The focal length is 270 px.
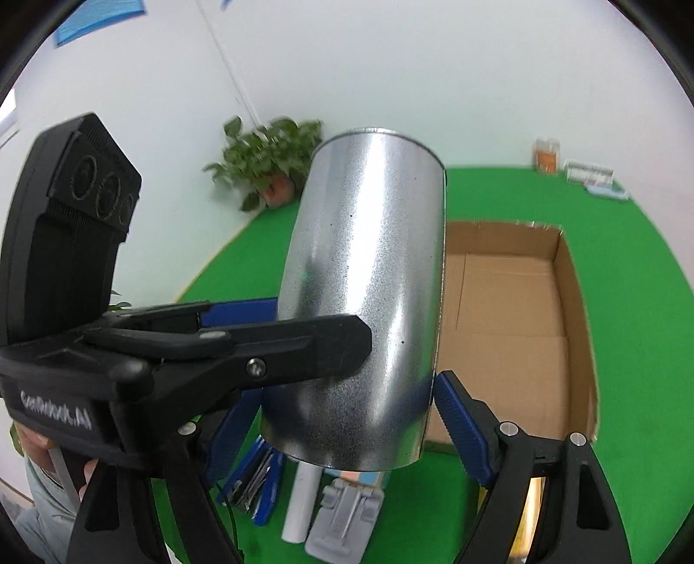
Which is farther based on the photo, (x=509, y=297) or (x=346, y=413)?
(x=509, y=297)

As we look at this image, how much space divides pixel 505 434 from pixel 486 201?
627mm

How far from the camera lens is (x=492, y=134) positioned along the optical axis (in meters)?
0.63

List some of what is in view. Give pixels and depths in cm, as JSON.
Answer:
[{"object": "blue stapler", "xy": [256, 482], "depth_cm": 27.0}, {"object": "tall silver metal cylinder", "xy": [369, 294], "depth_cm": 9.5}, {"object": "white tube", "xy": [301, 503], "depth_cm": 23.3}, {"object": "open cardboard box", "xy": [576, 325], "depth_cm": 26.3}, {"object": "potted plant", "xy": [269, 155], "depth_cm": 82.4}, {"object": "grey folding stand", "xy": [342, 516], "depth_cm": 22.5}]

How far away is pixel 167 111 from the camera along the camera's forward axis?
0.63 meters

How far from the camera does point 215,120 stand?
2.743 ft

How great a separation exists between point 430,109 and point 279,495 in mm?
999

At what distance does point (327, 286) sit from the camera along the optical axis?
98mm

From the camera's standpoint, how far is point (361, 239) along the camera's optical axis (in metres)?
0.10

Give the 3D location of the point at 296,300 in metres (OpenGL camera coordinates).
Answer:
(-0.021, 0.000, -0.103)

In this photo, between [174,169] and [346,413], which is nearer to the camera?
[346,413]

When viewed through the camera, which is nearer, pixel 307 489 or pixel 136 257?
pixel 307 489

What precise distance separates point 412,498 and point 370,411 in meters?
0.23

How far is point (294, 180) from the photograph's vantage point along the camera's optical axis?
954 mm

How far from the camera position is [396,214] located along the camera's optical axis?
102mm

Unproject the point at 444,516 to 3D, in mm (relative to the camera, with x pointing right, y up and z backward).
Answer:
(100, -229, -203)

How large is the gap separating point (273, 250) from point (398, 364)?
2.218ft

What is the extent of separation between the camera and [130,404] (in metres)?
0.04
